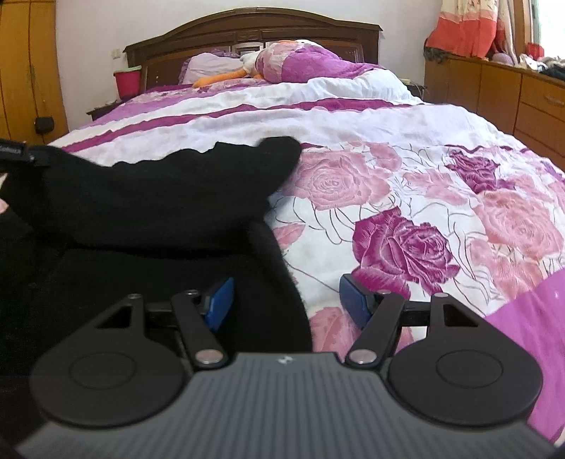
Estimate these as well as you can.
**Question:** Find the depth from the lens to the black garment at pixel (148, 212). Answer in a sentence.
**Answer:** The camera sees the black garment at pixel (148, 212) at a depth of 0.218m.

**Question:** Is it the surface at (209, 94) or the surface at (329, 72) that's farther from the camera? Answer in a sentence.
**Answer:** Comparing the surface at (329, 72) and the surface at (209, 94), the more distant object is the surface at (209, 94).

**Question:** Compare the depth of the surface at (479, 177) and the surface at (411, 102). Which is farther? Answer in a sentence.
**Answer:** Of the surface at (479, 177) and the surface at (411, 102), the more remote from the camera is the surface at (411, 102).

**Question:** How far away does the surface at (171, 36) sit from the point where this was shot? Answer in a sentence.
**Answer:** In camera coordinates, the surface at (171, 36) has a depth of 1.629m.

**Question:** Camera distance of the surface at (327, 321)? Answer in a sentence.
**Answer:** The camera is separated from the surface at (327, 321) by 0.138m.

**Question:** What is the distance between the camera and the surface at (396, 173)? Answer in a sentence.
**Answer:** In camera coordinates, the surface at (396, 173) has a depth of 0.294m.

